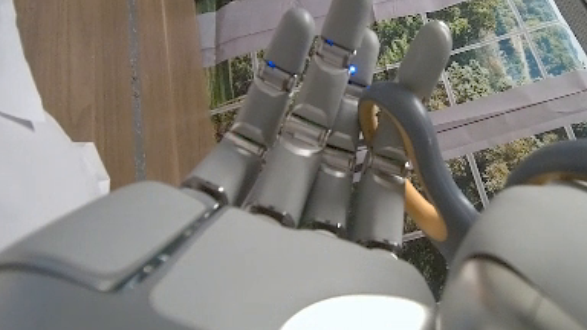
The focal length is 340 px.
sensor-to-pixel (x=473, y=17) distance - 68.4 cm.
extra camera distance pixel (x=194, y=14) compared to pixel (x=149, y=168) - 38.5 cm.
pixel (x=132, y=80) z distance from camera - 49.2 cm.
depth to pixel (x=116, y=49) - 47.3 cm.
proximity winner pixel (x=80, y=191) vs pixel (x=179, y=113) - Pixel (x=80, y=191).
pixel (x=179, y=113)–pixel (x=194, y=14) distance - 34.9 cm.
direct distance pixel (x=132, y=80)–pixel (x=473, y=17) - 66.2 cm.
